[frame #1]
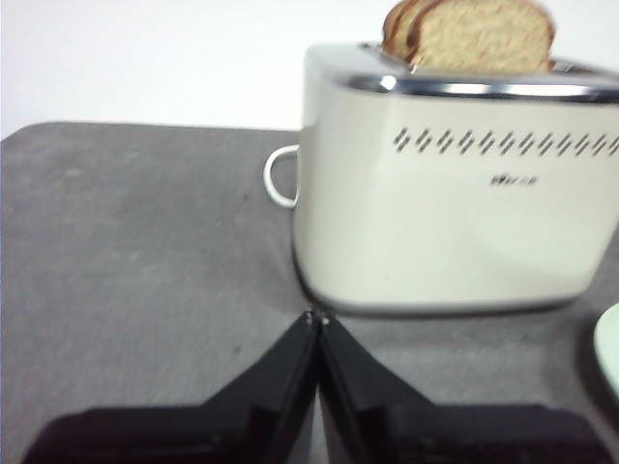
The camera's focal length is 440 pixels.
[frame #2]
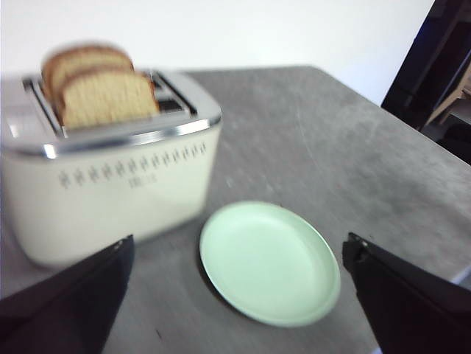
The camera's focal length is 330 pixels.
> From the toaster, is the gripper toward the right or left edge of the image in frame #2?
right
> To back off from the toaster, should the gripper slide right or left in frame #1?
left
